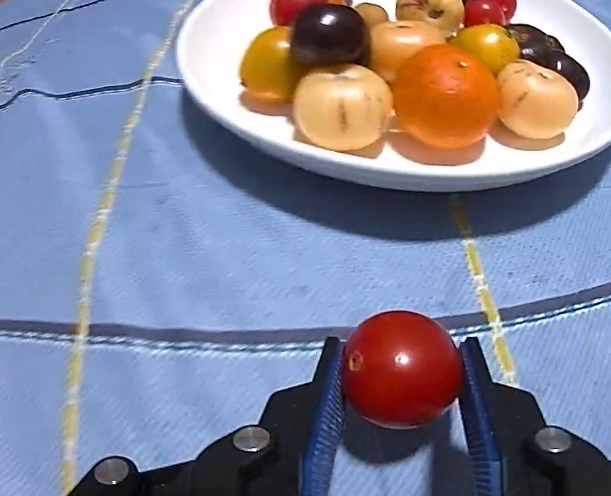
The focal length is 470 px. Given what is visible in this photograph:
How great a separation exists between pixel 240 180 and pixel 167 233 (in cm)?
4.0

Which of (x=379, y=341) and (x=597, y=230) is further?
(x=597, y=230)

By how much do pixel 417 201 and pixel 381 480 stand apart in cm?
11.4

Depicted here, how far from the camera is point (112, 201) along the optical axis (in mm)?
205

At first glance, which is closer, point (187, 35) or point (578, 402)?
point (578, 402)

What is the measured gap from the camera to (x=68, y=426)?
0.476 feet

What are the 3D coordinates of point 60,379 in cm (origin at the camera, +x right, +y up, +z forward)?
(-9.6, -4.9, 15.6)

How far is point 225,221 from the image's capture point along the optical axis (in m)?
0.19

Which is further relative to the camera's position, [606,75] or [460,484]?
[606,75]

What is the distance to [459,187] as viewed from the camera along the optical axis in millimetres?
167

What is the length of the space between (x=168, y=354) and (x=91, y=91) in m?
0.20

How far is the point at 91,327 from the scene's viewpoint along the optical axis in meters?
0.17

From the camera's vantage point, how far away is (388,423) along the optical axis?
0.11 metres

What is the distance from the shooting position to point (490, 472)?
0.232 feet

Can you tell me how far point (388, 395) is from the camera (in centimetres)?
10.3

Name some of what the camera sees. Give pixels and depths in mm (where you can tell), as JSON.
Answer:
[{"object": "blue woven tablecloth", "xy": [143, 270], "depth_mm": 181}, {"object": "glossy white oval plate", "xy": [597, 134]}]

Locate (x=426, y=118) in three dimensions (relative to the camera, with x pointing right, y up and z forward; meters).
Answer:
(0.048, 0.053, 0.179)

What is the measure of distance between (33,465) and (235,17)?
0.26 m
